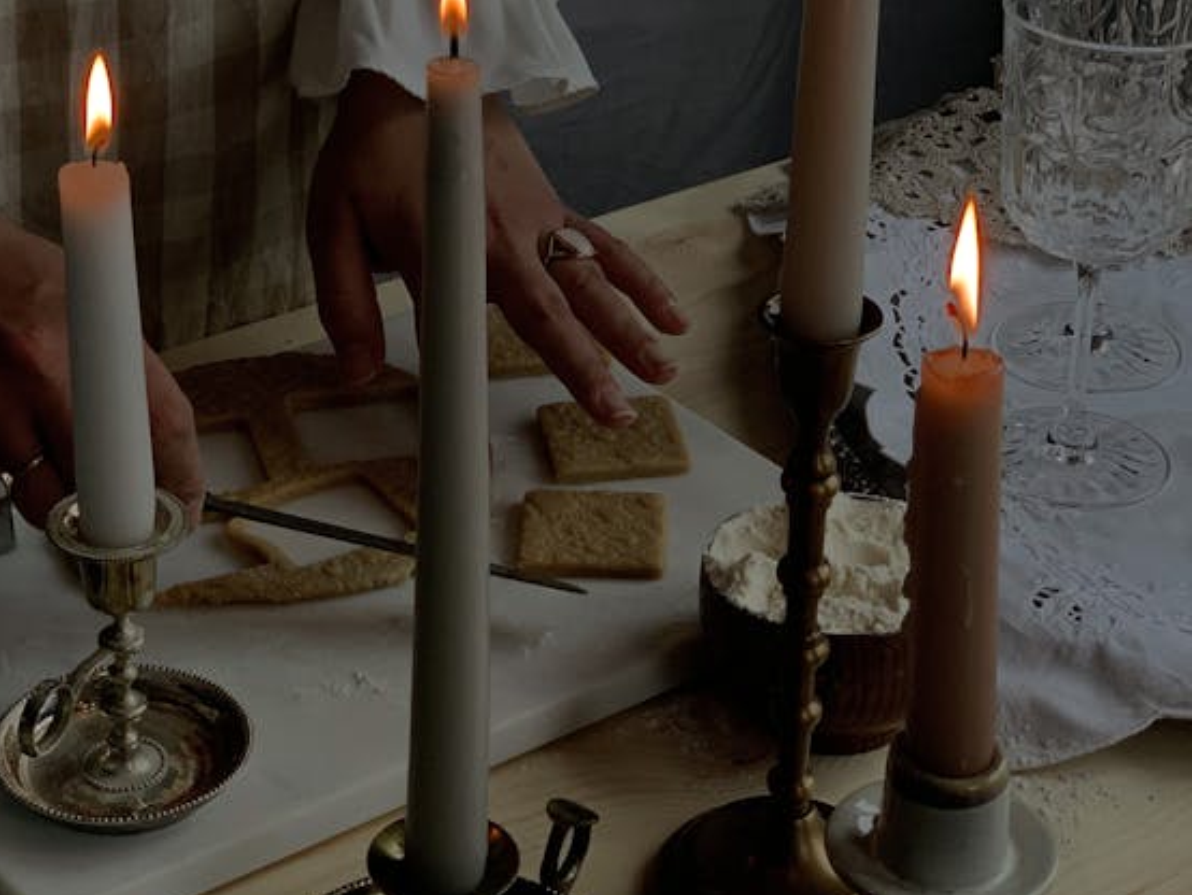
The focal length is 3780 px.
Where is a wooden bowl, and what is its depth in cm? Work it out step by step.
Position in the image: (840, 676)
Opposite edges: (700, 622), (904, 713)
Size in the image = √((904 − 700)² + (713 − 622)²) = 223 px
Real size ≈ 6.9 cm
Distance from the camera = focal length × real size / size in the image = 3780 × 6.9 / 223 = 117.0 cm
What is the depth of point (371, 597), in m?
1.244
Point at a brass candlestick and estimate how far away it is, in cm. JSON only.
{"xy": [779, 835], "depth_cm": 110.0}
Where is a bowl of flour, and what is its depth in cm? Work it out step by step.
Position in the image: (840, 618)
Opposite edges: (771, 502), (859, 751)
Size in the image = √((859 − 771)² + (751 − 502)²) = 264 px
Real size ≈ 8.3 cm
Distance from the camera = focal length × real size / size in the image = 3780 × 8.3 / 264 = 118.8 cm
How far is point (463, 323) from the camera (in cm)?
91.6
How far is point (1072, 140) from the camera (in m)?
1.348
